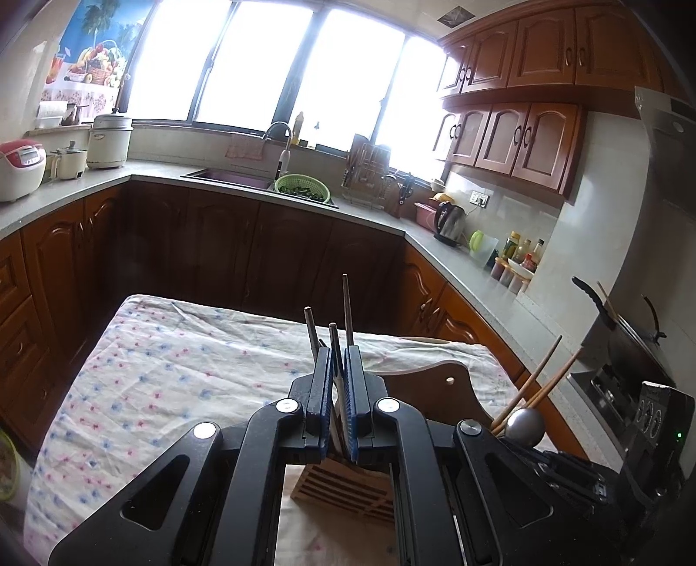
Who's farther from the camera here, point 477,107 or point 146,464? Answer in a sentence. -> Of point 477,107 and point 146,464, the camera is farther from point 477,107.
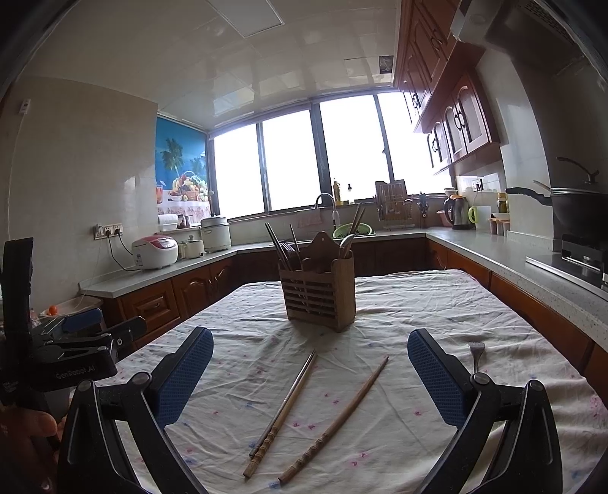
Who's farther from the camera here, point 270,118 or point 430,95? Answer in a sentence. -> Of point 270,118 and point 430,95, the camera is farther from point 270,118.
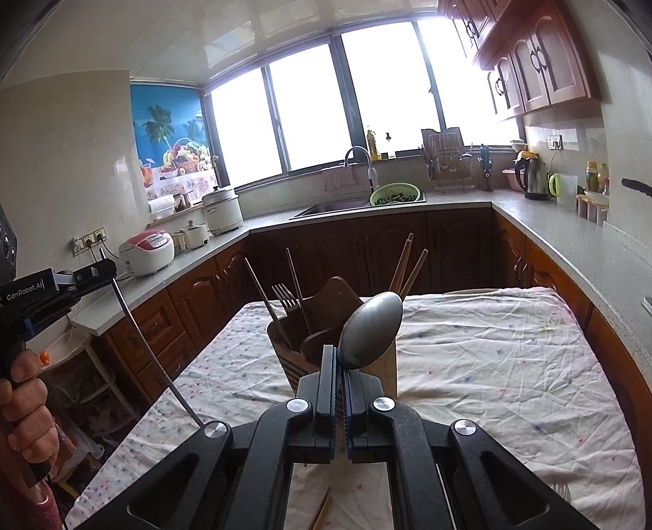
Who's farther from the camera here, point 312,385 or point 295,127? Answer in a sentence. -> Of point 312,385 and point 295,127, the camera is farther from point 295,127.
